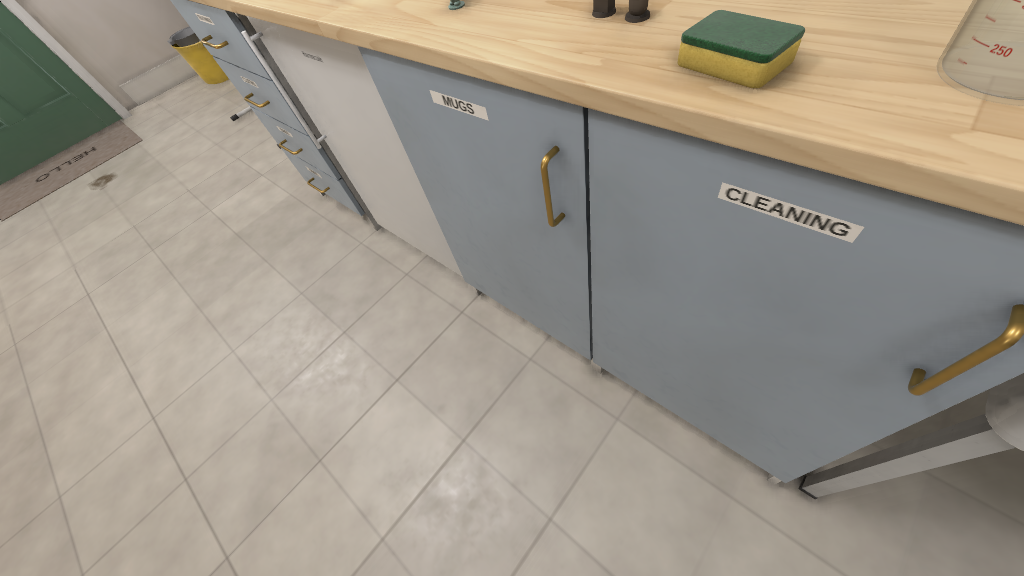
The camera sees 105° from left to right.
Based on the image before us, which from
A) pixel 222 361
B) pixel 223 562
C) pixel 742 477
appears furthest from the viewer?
pixel 222 361

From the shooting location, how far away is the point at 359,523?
102.1 centimetres

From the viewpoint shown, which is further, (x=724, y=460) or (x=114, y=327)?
(x=114, y=327)

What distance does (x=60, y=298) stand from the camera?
1769 millimetres

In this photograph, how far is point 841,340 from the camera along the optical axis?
0.475m

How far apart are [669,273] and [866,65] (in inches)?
12.04

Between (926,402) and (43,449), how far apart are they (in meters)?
2.253

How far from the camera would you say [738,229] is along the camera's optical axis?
458 mm

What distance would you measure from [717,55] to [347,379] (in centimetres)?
126.0

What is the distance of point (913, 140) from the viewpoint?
312 mm

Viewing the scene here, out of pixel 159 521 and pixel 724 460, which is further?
pixel 159 521

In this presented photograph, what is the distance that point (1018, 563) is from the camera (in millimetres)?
773

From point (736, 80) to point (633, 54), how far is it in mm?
126

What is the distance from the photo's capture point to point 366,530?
3.308 feet

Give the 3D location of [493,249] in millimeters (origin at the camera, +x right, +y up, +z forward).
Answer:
(-45, 93, 957)

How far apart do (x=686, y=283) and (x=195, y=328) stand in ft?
5.743

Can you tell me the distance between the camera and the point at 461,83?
0.597m

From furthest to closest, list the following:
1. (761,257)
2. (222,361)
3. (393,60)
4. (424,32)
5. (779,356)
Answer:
(222,361)
(393,60)
(424,32)
(779,356)
(761,257)

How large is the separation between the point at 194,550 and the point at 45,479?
2.199ft

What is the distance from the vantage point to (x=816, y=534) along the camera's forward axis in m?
0.851

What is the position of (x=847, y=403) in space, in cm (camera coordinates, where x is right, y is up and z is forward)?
(46.0, -15.8, 54.3)

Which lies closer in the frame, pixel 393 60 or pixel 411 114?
pixel 393 60

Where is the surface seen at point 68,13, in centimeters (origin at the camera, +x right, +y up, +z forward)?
(-279.4, 172.9, 249.5)
